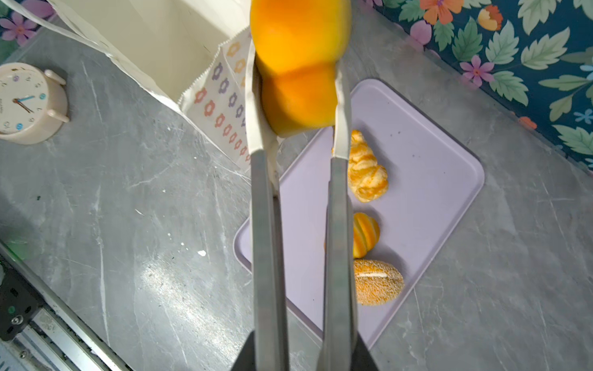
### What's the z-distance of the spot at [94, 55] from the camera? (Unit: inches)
approx. 20.1 in

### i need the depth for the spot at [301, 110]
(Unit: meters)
approx. 0.106 m

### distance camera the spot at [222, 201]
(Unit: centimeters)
approx. 46.2 cm

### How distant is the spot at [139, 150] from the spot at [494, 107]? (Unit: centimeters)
approx. 63.8 cm

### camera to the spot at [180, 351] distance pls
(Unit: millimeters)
approx. 423 mm

